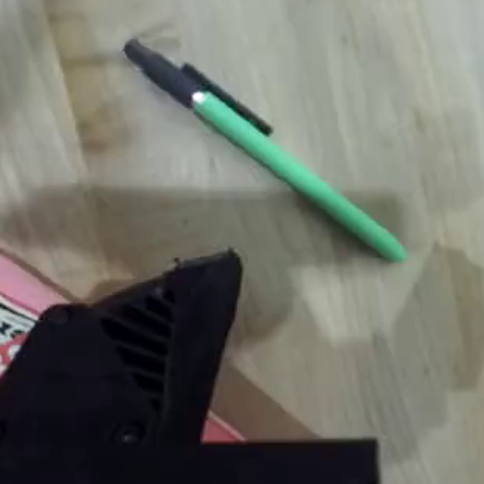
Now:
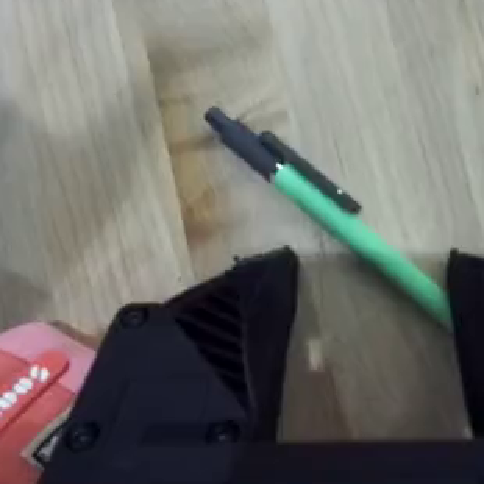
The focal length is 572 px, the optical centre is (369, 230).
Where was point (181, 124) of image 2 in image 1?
[73, 40]
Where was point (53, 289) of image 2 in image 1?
out of view
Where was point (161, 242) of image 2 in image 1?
[56, 153]
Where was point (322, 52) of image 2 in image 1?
out of view
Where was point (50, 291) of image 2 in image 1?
out of view
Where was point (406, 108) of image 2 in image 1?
[286, 47]
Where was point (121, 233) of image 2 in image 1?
[12, 142]
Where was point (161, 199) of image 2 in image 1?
[55, 111]
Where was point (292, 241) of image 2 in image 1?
[185, 157]
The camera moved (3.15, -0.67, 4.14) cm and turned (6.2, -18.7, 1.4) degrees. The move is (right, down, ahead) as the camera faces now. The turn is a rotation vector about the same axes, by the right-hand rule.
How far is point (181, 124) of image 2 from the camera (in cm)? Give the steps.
In image 1: (73, 40)
Lens distortion: small
Without the rotation = (73, 40) rotated by (-6.2, 18.7, -1.4) degrees = (283, 127)
Shift in x = 283 − 181 = 102 px
Pixels from centre = 283 − 369 = -86 px
Depth = (focal length × move right − pixels from centre × move ahead) / shift = (572 × 3.15 − (-86) × 4.14) / 102 = (1801.8 − (-356.04)) / 102 = 2157.84 / 102 = 21.2 cm
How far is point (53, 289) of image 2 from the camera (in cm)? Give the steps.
In image 1: out of view, so can't triangulate
Depth ≈ 20.3 cm
